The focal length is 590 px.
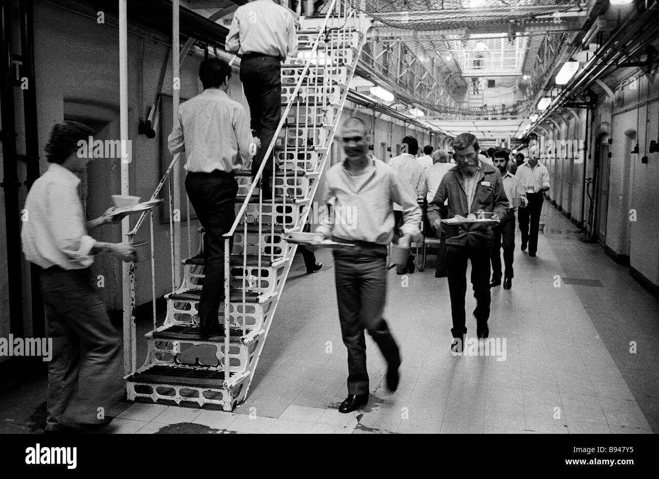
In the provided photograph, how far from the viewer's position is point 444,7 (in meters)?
7.93

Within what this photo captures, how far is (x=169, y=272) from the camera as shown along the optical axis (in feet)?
23.7

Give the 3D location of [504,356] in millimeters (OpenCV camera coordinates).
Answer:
(1524, 1021, 5156)

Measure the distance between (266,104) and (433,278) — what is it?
14.6 ft

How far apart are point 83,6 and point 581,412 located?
206 inches

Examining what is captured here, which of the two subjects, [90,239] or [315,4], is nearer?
[90,239]

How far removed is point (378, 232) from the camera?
12.6 feet

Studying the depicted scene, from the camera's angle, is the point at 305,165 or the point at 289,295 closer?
the point at 305,165

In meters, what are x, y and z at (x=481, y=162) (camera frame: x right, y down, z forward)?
(1.34, -0.68, 5.21)

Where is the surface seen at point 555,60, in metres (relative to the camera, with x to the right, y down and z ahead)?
(3.99, -3.17, 10.48)

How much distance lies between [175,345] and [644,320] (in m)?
4.93

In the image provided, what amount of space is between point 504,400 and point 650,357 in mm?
1830

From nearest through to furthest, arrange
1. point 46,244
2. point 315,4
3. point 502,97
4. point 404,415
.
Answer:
point 46,244 → point 404,415 → point 315,4 → point 502,97

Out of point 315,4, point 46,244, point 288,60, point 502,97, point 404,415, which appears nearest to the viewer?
point 46,244

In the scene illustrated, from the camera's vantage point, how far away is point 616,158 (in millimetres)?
10828

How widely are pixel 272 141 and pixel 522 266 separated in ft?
20.2

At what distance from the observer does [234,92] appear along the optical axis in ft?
29.5

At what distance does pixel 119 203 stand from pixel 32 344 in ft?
6.40

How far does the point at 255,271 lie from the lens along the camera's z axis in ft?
16.3

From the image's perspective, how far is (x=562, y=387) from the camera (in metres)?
4.46

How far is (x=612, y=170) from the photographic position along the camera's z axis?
11234 mm

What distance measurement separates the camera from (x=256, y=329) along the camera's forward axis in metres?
4.46
